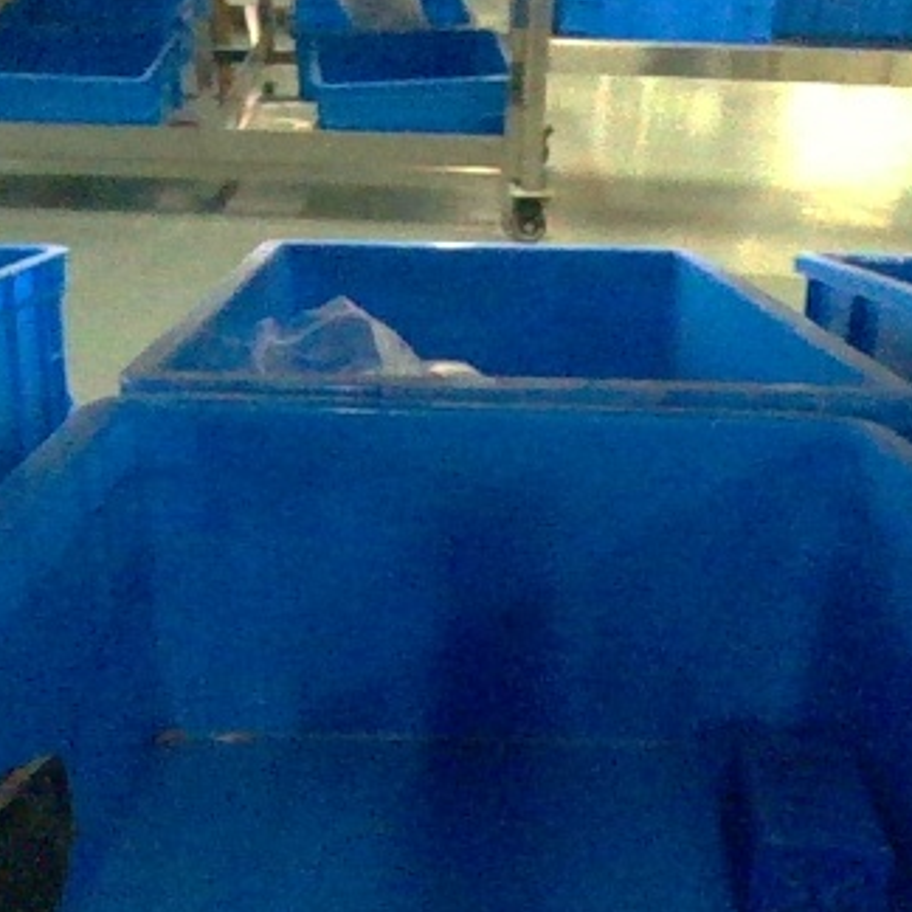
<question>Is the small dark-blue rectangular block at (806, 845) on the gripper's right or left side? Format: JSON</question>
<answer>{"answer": "right"}</answer>
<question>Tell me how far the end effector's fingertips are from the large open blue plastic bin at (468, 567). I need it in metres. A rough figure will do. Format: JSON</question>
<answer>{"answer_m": 0.39}</answer>
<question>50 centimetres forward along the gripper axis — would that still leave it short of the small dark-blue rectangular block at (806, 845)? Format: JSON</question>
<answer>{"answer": false}</answer>
